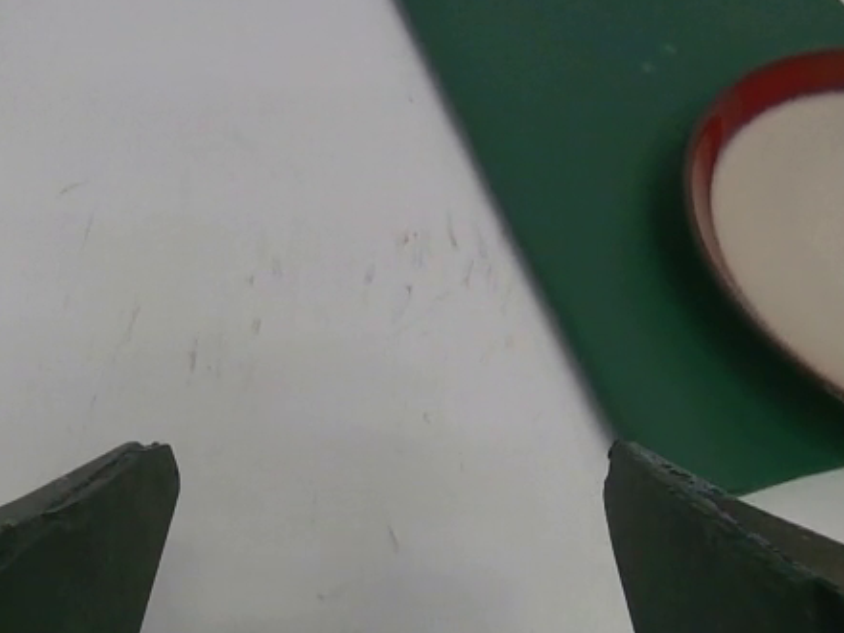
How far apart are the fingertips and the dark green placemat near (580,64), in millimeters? 272 mm
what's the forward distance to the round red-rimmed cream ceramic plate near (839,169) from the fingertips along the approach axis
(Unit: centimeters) 18.0 cm
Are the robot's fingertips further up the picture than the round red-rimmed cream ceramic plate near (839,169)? no
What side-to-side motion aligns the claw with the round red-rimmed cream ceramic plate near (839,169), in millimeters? right by 186 mm
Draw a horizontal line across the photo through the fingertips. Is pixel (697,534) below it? yes
